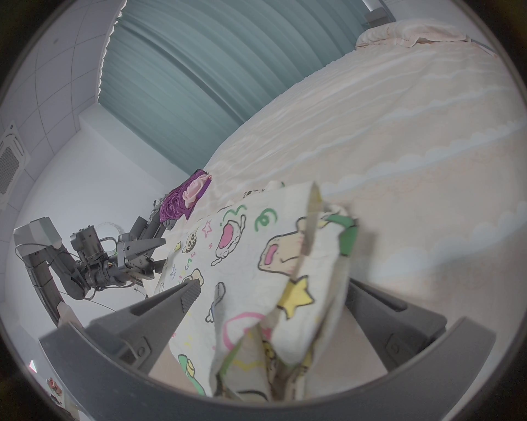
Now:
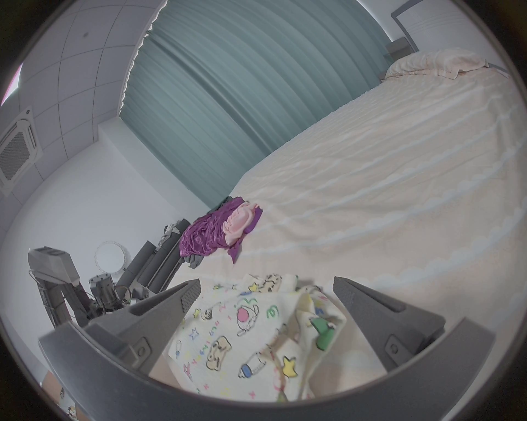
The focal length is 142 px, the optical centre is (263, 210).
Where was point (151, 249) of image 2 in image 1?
[142, 223]
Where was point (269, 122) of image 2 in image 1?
[242, 94]
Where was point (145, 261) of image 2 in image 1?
[140, 235]
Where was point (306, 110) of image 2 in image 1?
[277, 80]
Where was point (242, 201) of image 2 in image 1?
[202, 173]
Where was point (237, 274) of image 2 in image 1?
[186, 226]
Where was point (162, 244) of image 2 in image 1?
[153, 218]
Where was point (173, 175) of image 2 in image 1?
[156, 151]
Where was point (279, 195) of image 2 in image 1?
[222, 168]
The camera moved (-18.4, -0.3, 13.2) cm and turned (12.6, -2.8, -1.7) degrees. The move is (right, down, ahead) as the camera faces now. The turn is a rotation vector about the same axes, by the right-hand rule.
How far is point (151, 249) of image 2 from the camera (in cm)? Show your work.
Match in image 1: (142, 223)
Lens distortion: too large to triangulate
Depth by eye ≈ 167.5 cm
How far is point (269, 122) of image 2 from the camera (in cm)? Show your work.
Match in image 1: (242, 94)
Lens distortion: too large to triangulate
Depth by eye ≈ 133.7 cm
